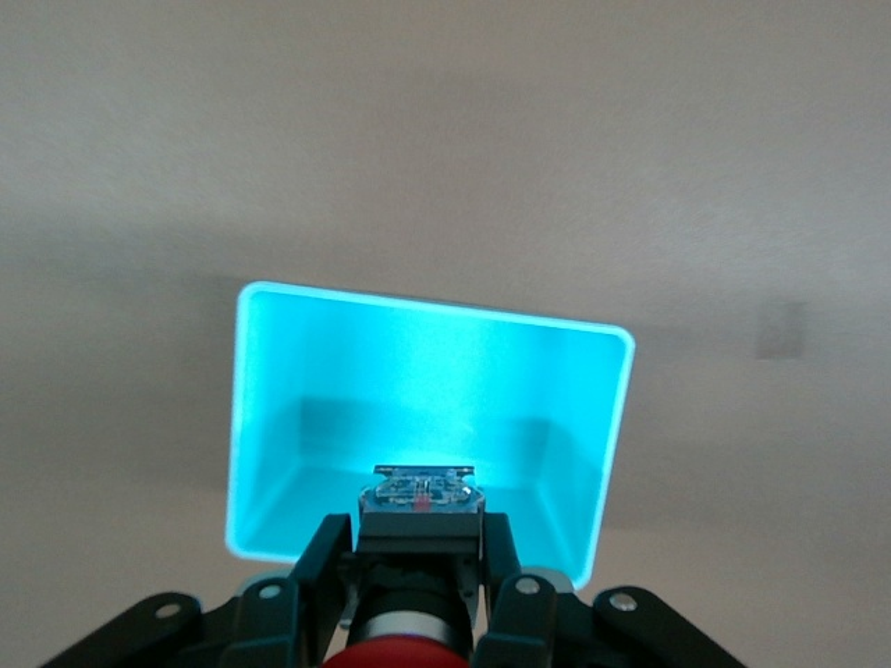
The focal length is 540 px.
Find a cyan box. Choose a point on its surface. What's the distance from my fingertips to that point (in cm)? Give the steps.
Where the fingertips would meet: at (415, 544), depth ~ 16.4 cm
Cyan box: at (354, 382), depth ~ 27.3 cm
Ahead = object depth - fingertip depth = 27.3 - 16.4 = 10.9 cm
Right of the fingertips ~ -3.8 cm
Down from the fingertips ~ -4.1 cm
Distance = sqrt(ahead**2 + right**2 + down**2) = sqrt(10.9**2 + (-3.8)**2 + (-4.1)**2) = 12.2 cm
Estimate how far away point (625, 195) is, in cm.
25.9
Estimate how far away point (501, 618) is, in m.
0.10
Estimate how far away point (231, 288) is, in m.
0.26
